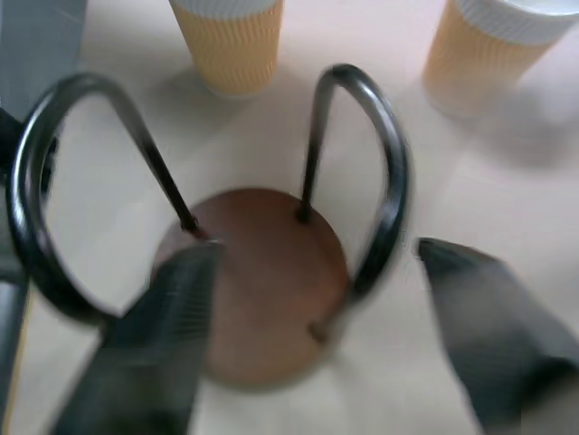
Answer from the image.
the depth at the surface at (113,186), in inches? 8.6 in
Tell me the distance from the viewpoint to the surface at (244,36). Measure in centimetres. 20.2 cm
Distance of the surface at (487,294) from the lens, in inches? 2.8 in
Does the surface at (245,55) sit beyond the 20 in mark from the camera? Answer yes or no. no
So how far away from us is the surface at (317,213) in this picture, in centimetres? 20.6 cm
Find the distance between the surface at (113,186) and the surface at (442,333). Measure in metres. 0.201 m
